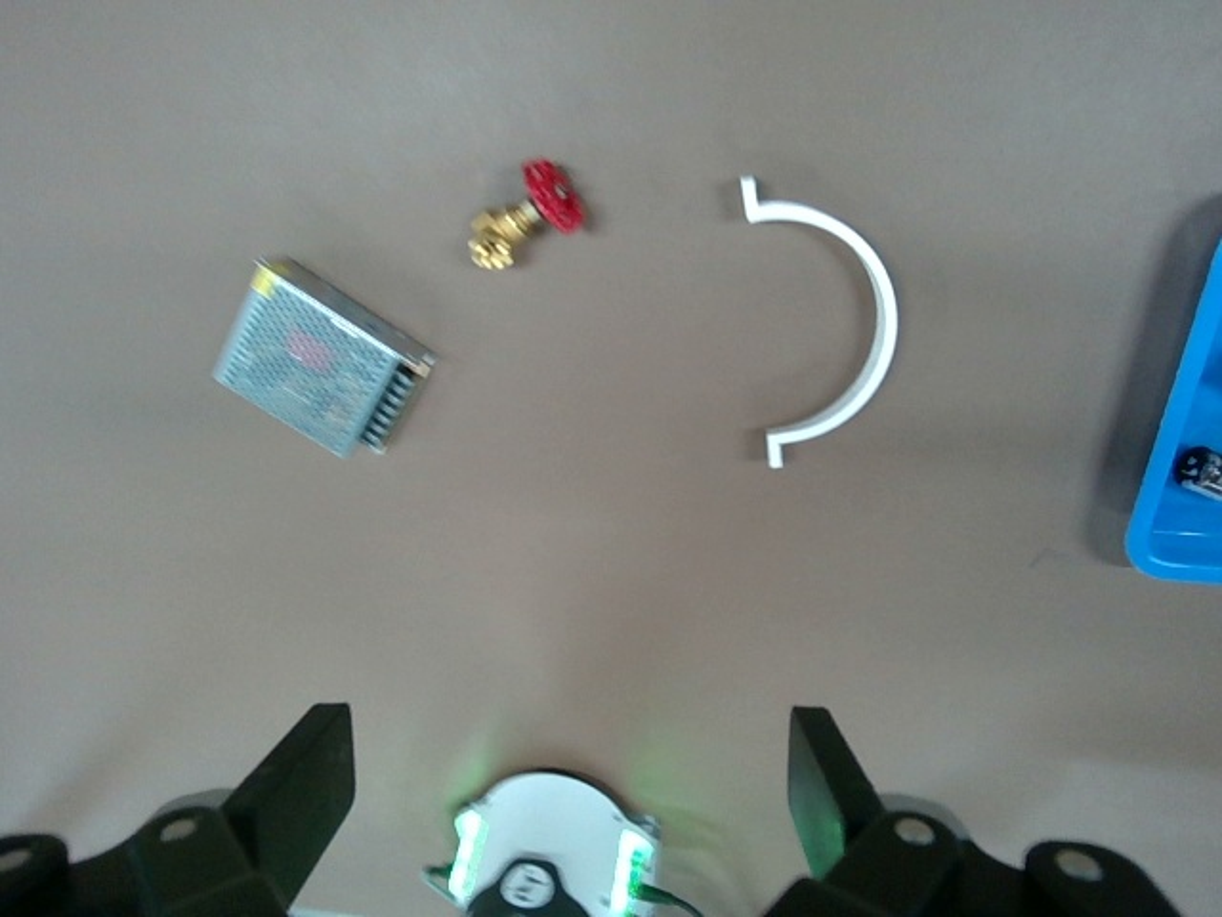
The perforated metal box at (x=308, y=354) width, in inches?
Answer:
~5.1 in
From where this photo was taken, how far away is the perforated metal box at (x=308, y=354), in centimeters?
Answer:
~53.1 cm
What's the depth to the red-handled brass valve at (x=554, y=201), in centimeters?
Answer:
~46.7 cm
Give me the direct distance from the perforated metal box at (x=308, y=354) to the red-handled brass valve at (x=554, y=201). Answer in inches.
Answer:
~8.4 in
